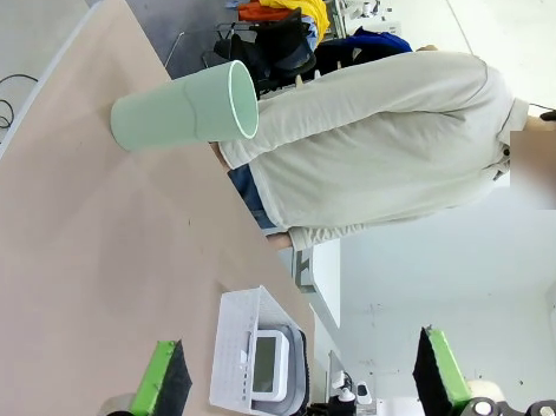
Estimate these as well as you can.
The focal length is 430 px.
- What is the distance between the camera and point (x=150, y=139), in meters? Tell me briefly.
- The depth of point (x=150, y=139) is 0.475 meters.
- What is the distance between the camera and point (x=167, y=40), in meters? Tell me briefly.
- The depth of point (x=167, y=40) is 2.181 meters.
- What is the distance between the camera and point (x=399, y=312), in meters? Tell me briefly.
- The depth of point (x=399, y=312) is 3.736 meters.
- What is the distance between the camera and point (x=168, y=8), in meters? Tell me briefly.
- The depth of point (x=168, y=8) is 2.203 meters.
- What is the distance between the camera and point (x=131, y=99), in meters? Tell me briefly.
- The depth of point (x=131, y=99) is 0.467 meters.
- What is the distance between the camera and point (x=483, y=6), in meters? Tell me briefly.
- The depth of point (x=483, y=6) is 4.176 meters.
